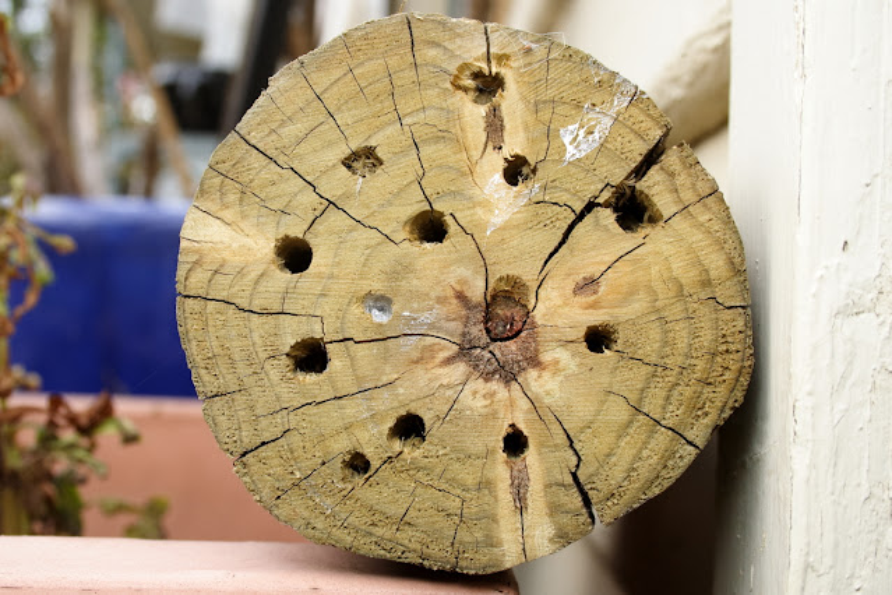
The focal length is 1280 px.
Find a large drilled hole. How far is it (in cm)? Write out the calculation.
Position in the image: (507, 307)
Edges: (500, 340), (514, 275)
Span in the image = sqrt((514 - 500)**2 + (340 - 275)**2) = 66 px
Real span ~ 1.7 cm
Depth = focal length * real span / span in the image = 1280 * 1.7 / 66 = 33.0 cm
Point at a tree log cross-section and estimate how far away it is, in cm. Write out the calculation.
Position in the image: (458, 295)
Edges: (190, 215), (747, 383)
Span in the image = sqrt((747 - 190)**2 + (383 - 215)**2) = 582 px
Real span ~ 15.0 cm
Depth = focal length * real span / span in the image = 1280 * 15.0 / 582 = 33.0 cm
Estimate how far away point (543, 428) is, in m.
0.328
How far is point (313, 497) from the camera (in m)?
0.333
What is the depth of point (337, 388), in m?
0.331
